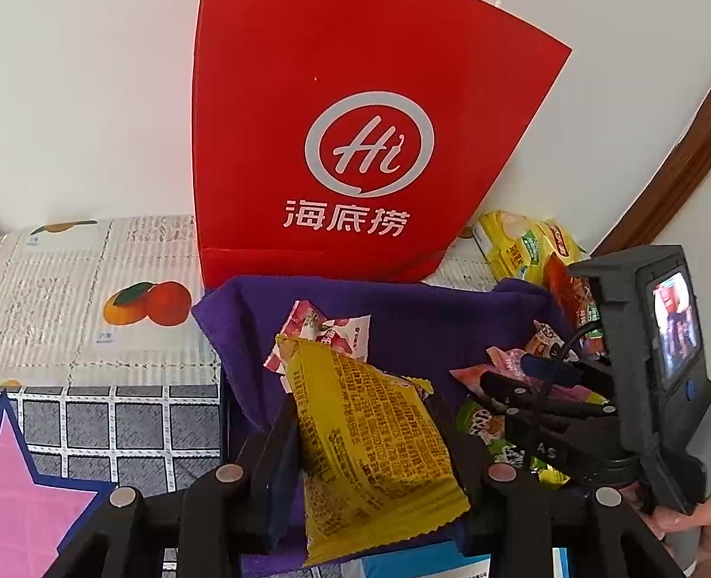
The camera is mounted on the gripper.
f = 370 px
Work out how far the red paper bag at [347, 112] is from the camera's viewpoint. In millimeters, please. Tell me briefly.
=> Depth: 200 mm.
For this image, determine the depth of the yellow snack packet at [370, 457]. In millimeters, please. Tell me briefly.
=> Roughly 80 mm from the viewpoint.
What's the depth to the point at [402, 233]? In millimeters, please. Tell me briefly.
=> 299 mm.
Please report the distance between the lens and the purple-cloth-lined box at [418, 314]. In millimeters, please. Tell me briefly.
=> Estimated at 328 mm.
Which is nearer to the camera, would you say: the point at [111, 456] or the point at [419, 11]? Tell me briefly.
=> Closer: the point at [419, 11]
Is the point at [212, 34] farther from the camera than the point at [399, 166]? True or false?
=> false
